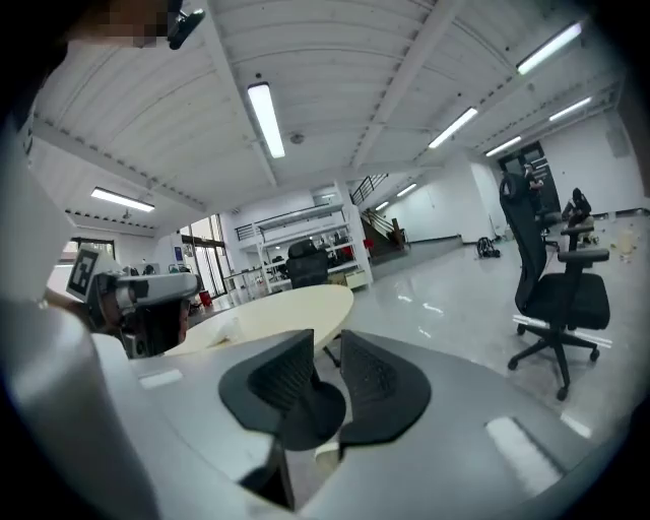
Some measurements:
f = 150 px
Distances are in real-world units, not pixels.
The distance separating pixel 314,175 and pixel 432,305 is roughly 12 feet.
Looking through the camera, pixel 469,208 is about 11 feet away.
The distance separating pixel 215,181 and pixel 248,123 is roughly 5 feet.
From where the picture was taken, pixel 314,175 is about 11 feet away.
The z-distance from the camera to pixel 463,232 is 13 feet.
Along the optical axis, pixel 287,173 is offset behind pixel 215,181 by 2 feet.
